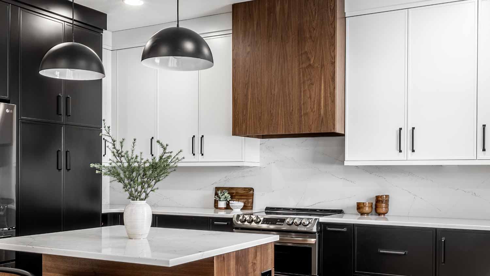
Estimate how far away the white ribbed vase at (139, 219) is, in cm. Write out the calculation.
Opposite edges: (138, 200), (138, 239)
Real size ≈ 19.7 cm
Apparent size = 239 - 200 = 39 px
Focal length ≈ 490 px
Distance from the camera = focal length * real size / apparent size = 490 * 19.7 / 39 = 247.5 cm
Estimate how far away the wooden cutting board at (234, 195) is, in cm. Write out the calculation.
Opposite edges: (214, 195), (253, 197)
Real size ≈ 38.5 cm
Apparent size = sqrt((253 - 214)^2 + (197 - 195)^2) = 39 px
Distance from the camera = focal length * real size / apparent size = 490 * 38.5 / 39 = 483.7 cm
